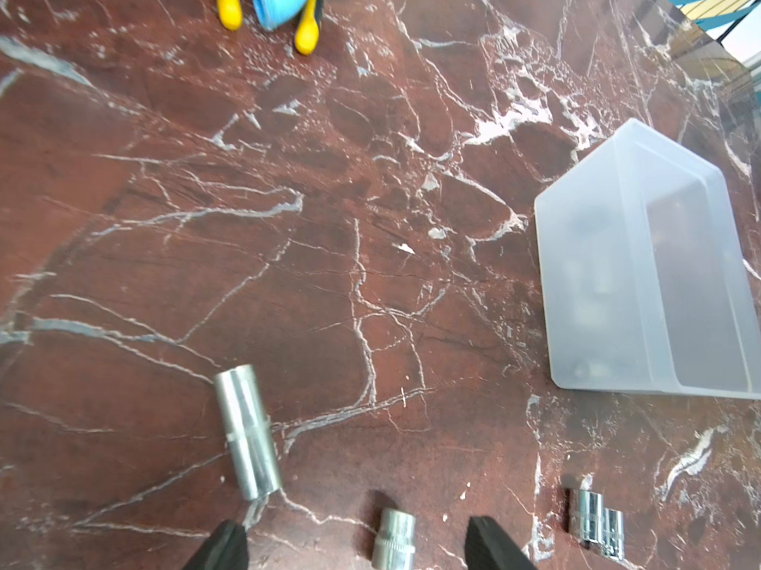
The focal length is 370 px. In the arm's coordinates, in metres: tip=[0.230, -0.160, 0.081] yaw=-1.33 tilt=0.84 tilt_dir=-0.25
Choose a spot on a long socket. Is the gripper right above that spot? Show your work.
Long socket: pixel (246, 433)
Spot straight below the gripper: (278, 489)
Error right in the picture ≈ -0.018 m
Error up in the picture ≈ 0.023 m
Picture right, in the arm's axes = (cos(yaw), sin(yaw)) = (cos(-1.33), sin(-1.33)) = (0.238, -0.971)
Picture up, in the arm's axes = (-sin(yaw), cos(yaw)) = (0.971, 0.238)
Move = error right × picture right + error up × picture up = -0.018 × (0.238, -0.971) + 0.023 × (0.971, 0.238) = (0.018, 0.023) m
Goal = tip + move = (0.230, -0.160) + (0.018, 0.023) = (0.248, -0.137) m
Distance to move = √(0.018² + 0.023²) = 0.029 m
Lined up (within 0.02 m)? 0.029 ≥ 0.02, so no
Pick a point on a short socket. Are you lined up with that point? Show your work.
Short socket: pixel (394, 543)
Spot straight below the gripper: (278, 489)
Error right in the picture ≈ 0.048 m
Error up in the picture ≈ -0.021 m
Picture right, in the arm's axes = (cos(yaw), sin(yaw)) = (cos(-1.33), sin(-1.33)) = (0.238, -0.971)
Picture up, in the arm's axes = (-sin(yaw), cos(yaw)) = (0.971, 0.238)
Move = error right × picture right + error up × picture up = 0.048 × (0.238, -0.971) + (-0.021) × (0.971, 0.238) = (-0.009, -0.052) m
Goal = tip + move = (0.230, -0.160) + (-0.009, -0.052) = (0.221, -0.212) m
Distance to move = √((-0.009)² + (-0.052)²) = 0.053 m
Lined up (within 0.02 m)? 0.053 ≥ 0.02, so no
